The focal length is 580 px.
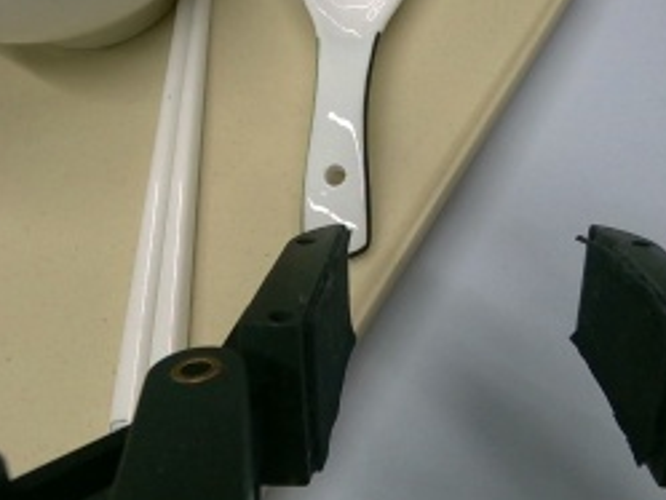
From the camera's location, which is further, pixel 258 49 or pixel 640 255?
pixel 258 49

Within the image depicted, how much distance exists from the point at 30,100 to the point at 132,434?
0.652 feet

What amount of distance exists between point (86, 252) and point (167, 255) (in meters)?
0.029

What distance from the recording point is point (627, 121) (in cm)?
18.5

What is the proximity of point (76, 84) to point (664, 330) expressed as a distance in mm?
219

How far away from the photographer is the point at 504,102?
0.193 metres

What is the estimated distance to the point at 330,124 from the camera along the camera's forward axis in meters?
0.193

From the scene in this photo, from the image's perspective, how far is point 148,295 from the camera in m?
0.189

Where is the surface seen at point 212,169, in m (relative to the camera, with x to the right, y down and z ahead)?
(-0.040, -0.027, 0.207)

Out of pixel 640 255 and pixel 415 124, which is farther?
pixel 415 124

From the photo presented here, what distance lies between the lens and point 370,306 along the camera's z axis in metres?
0.171

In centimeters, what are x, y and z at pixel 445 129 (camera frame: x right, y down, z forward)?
(3.9, -4.2, 19.8)

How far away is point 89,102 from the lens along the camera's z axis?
223mm

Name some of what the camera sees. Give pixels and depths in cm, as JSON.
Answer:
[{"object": "spoon", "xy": [346, 78], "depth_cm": 19.8}, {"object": "chopsticks", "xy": [172, 199], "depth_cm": 19.9}]

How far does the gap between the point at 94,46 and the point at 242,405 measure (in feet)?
0.664

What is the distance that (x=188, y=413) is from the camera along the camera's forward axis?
68 millimetres

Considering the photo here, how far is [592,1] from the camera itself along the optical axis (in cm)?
20.7
